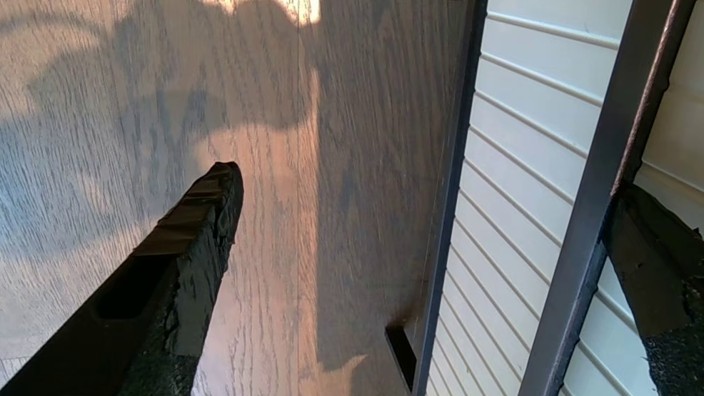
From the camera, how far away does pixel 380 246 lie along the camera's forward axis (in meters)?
0.450

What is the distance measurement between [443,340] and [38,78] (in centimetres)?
33.9

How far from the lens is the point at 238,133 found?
1.217ft

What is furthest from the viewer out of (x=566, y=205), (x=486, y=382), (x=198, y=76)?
(x=198, y=76)

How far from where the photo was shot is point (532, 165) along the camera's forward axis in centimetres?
21.3

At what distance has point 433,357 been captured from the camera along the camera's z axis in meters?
0.365

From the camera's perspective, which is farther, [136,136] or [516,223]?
[136,136]

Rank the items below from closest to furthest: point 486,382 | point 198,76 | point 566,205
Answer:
point 566,205 < point 486,382 < point 198,76

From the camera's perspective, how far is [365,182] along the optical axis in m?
0.415

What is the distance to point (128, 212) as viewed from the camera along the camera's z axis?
0.381m

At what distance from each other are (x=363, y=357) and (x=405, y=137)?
0.258 metres

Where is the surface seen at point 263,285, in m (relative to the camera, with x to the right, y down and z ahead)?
(-0.083, 0.083, 0.440)

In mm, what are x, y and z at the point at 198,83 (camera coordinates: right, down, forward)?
(-113, -84, 348)

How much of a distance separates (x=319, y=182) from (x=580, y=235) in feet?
0.894

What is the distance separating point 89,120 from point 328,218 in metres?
0.201

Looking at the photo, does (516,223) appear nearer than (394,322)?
Yes

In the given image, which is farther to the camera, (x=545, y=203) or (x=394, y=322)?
(x=394, y=322)

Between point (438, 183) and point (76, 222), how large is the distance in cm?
30.7

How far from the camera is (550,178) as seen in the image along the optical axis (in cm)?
20.0

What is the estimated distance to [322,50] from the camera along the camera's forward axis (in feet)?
1.170

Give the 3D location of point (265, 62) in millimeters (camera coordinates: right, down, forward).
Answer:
(-64, -102, 351)

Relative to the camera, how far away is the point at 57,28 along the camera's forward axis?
1.033 feet

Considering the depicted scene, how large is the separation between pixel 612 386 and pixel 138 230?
0.360 meters
